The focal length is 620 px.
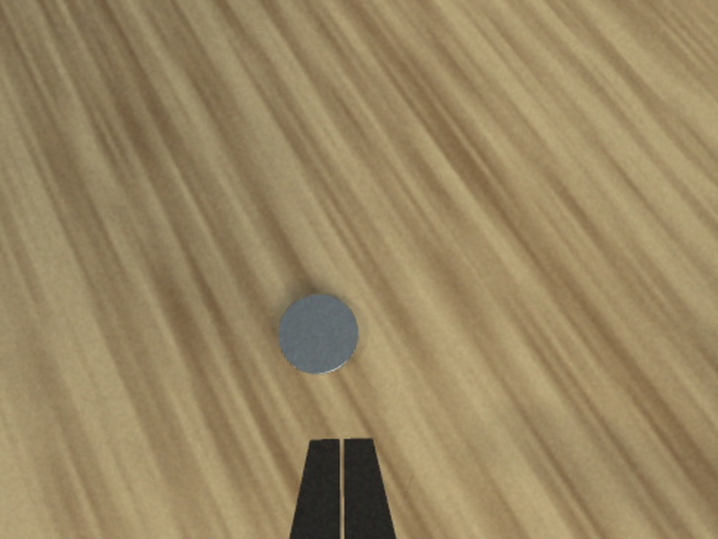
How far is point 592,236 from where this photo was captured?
0.158 metres

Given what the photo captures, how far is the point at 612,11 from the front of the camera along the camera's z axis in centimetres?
18.0

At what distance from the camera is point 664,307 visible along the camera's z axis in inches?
6.01

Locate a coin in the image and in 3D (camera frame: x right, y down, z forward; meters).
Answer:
(318,335), at (-0.010, 0.016, 0.149)

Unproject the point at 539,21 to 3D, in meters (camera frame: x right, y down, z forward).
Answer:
(0.054, -0.074, 0.179)

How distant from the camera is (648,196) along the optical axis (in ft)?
0.530

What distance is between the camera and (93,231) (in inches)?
6.30

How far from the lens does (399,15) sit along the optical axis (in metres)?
0.180

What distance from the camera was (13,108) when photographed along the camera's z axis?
171 millimetres

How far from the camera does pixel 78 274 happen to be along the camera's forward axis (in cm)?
15.6

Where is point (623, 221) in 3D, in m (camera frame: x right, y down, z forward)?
(0.069, -0.013, 0.160)

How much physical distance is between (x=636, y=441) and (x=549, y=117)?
0.086 meters
